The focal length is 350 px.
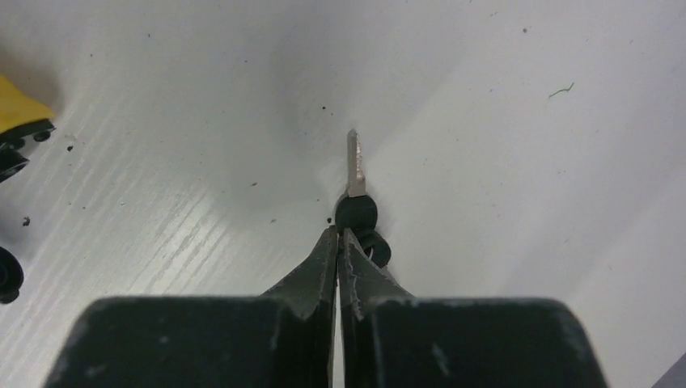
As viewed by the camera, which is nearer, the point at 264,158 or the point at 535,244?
the point at 264,158

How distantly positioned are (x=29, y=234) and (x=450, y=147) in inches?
7.49

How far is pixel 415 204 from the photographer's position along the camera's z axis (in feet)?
0.618

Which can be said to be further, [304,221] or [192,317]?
[304,221]

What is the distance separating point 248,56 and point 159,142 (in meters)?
0.050

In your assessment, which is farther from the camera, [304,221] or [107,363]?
[304,221]

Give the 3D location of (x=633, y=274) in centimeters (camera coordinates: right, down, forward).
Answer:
(23.8, 6.5, 28.2)

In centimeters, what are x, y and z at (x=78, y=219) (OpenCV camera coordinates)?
(-10.6, 1.0, 14.0)

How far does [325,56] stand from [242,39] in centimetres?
3.4

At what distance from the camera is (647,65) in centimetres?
20.3

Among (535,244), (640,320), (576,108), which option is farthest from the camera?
(640,320)

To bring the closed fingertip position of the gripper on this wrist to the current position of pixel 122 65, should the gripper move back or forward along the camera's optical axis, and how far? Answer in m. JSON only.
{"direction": "back", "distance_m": 0.023}

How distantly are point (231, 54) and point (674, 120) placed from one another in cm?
27.6

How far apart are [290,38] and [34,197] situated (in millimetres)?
116

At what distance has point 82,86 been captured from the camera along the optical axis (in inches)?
4.91

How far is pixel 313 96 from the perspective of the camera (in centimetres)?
15.1

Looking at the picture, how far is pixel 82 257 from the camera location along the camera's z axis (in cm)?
14.6

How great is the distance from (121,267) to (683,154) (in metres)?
0.354

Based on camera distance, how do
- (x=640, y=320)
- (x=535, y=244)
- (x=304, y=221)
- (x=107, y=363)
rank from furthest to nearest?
1. (x=640, y=320)
2. (x=535, y=244)
3. (x=304, y=221)
4. (x=107, y=363)

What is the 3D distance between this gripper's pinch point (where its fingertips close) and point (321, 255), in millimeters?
41

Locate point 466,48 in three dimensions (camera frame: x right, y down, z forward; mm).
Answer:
(59, -69, 165)

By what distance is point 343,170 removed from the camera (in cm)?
16.8

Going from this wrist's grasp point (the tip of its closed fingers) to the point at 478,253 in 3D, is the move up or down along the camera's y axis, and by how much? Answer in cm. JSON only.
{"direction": "down", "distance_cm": 2.0}

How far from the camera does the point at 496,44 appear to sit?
0.168 m

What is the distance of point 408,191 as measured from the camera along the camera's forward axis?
184mm

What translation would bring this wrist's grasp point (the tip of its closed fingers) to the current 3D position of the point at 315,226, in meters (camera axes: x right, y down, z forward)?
(-0.011, -0.001, 0.025)

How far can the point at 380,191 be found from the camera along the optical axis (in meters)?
0.179
